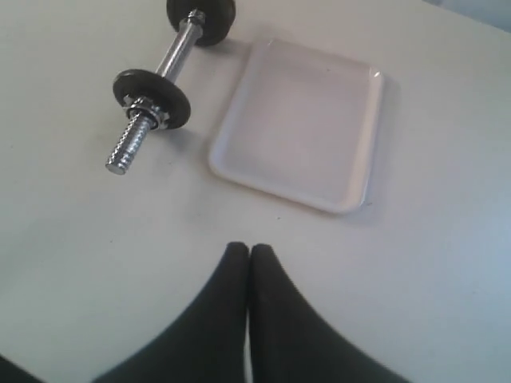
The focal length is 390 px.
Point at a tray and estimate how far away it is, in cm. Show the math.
Position in the image: (303, 120)
Edge pixels: (231, 104), (373, 146)
Size in the image = √((373 − 231)² + (146 − 104)²) = 148 px
Real size ≈ 20.3 cm
Distance from the camera = focal length × real size ÷ size in the image = 390 × 20.3 ÷ 148 = 53.5 cm
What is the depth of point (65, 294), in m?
0.416
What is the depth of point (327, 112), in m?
0.556
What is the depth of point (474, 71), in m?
0.614
